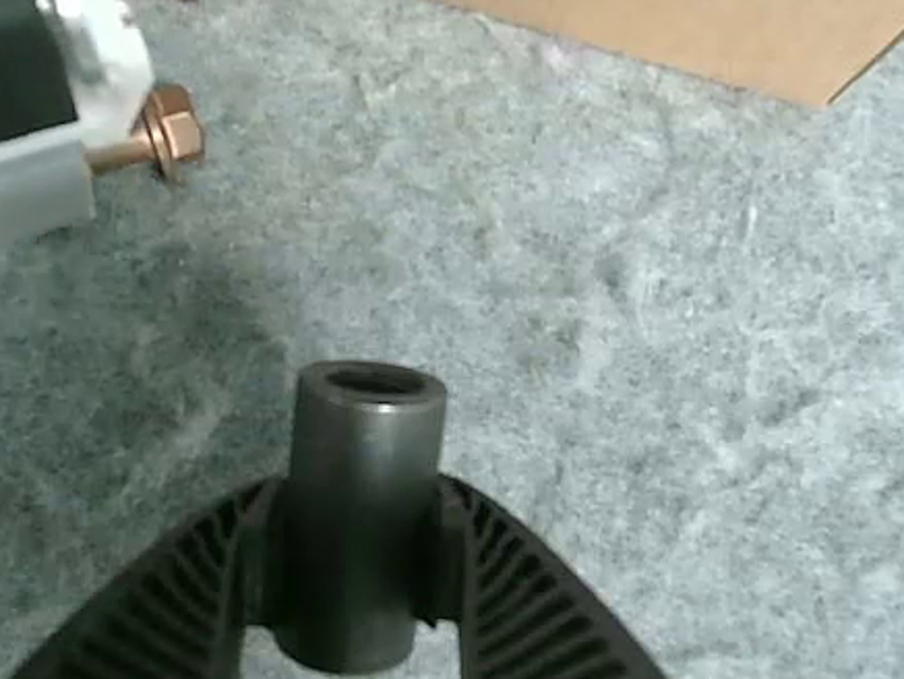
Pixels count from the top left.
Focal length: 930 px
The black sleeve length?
~1.5 inches

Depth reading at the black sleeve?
~4.2 inches

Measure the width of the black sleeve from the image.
~0.8 inches

